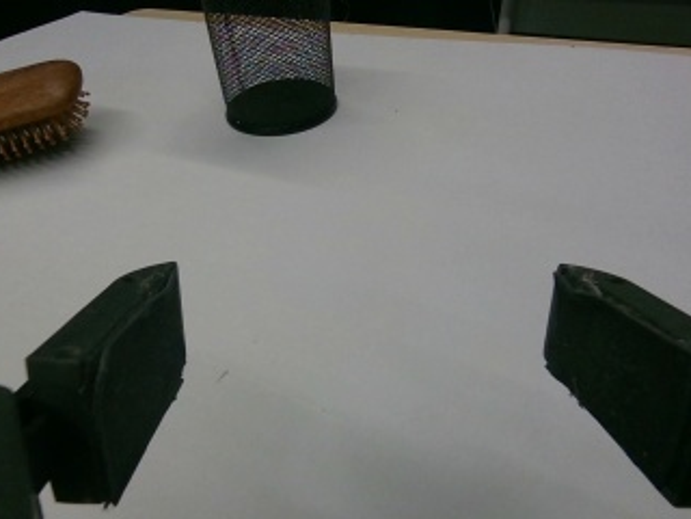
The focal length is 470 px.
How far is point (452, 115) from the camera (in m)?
0.322
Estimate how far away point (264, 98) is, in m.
0.307
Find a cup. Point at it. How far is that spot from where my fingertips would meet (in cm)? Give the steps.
Where the fingertips would meet: pixel (360, 286), depth ≈ 11.2 cm
Cup: pixel (268, 33), depth ≈ 27.9 cm
Ahead = object depth - fingertip depth = 27.9 - 11.2 = 16.7 cm
Right of the fingertips ≈ -4.1 cm
Down from the fingertips ≈ -14.1 cm
Total distance = √(ahead² + right² + down²) = √(16.7² + (-4.1)² + (-14.1)²) = 22.2 cm
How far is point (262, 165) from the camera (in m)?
0.295
